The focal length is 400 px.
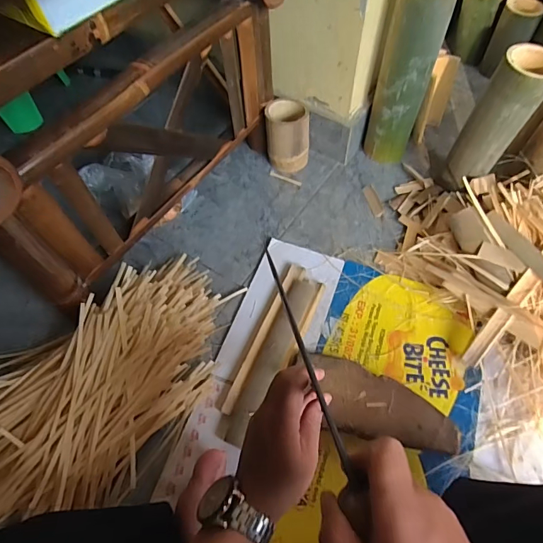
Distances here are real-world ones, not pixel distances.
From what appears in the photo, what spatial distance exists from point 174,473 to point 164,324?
0.683 feet

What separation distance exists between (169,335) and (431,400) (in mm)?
407

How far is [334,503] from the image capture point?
0.258m

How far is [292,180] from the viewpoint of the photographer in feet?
2.752

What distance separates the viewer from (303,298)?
2.187ft

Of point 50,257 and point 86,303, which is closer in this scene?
point 50,257

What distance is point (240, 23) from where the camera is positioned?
0.616 metres

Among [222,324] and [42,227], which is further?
[222,324]

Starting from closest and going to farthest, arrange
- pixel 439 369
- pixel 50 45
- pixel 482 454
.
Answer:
pixel 50 45 < pixel 482 454 < pixel 439 369

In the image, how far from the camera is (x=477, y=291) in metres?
0.642

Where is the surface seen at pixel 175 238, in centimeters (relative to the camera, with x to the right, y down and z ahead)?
(-18.3, -6.4, 76.2)

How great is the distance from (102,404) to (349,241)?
0.493 meters

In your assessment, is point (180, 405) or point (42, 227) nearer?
point (42, 227)

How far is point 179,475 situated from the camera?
559 mm

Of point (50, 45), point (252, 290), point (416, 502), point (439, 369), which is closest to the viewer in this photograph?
point (416, 502)

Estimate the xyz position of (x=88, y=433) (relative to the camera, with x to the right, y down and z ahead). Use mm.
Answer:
(-244, 216, 538)

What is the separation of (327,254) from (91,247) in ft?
1.297

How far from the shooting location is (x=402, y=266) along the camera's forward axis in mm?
709

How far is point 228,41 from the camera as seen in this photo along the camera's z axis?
2.015ft

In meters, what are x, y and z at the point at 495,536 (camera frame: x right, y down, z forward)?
(0.211, 0.250, 0.370)

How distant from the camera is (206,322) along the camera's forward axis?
666 millimetres

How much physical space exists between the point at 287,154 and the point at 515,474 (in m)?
0.659

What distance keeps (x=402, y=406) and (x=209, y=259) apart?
1.337 ft
